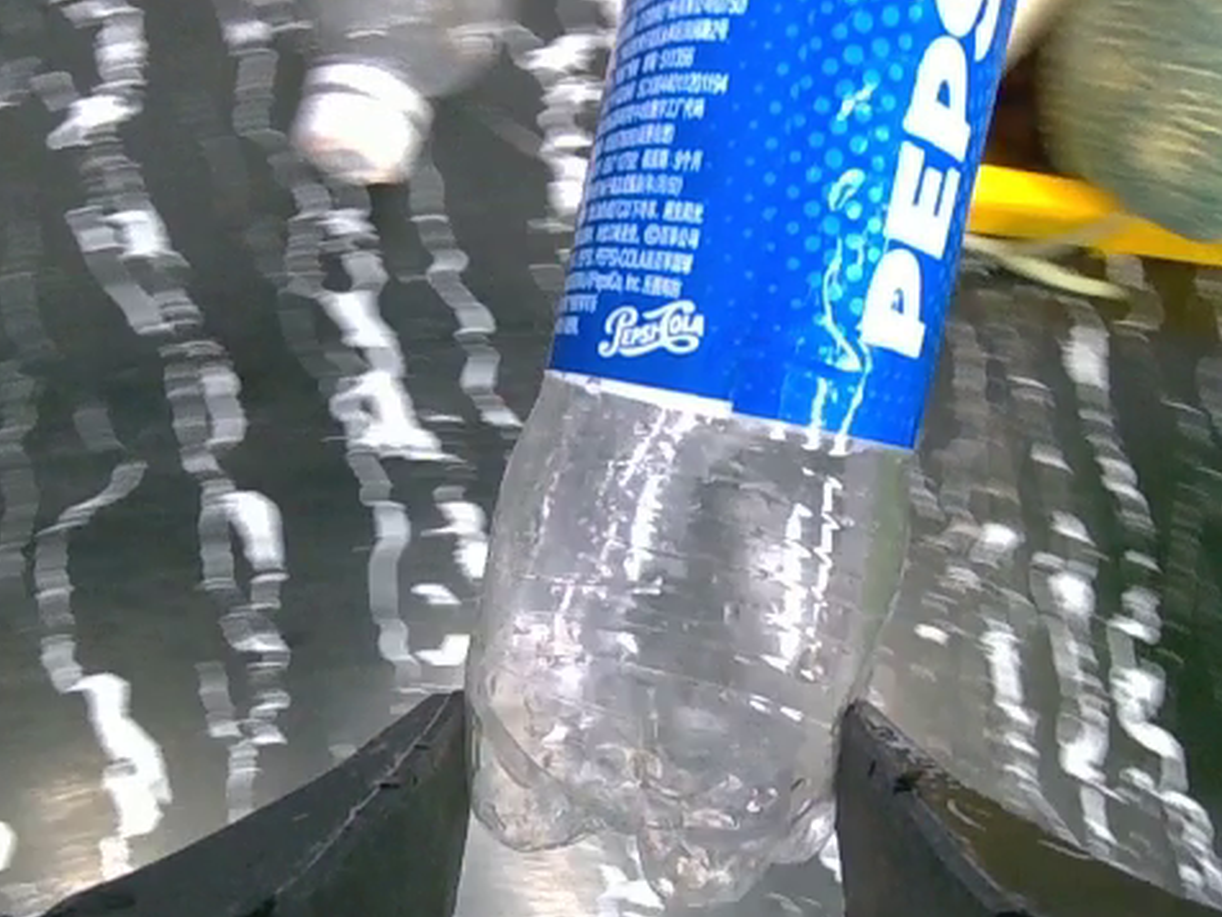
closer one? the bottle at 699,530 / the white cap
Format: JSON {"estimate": "bottle"}
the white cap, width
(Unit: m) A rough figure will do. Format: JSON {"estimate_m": 0.04}
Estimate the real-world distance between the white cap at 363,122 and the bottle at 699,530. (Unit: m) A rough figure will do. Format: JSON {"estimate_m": 0.25}
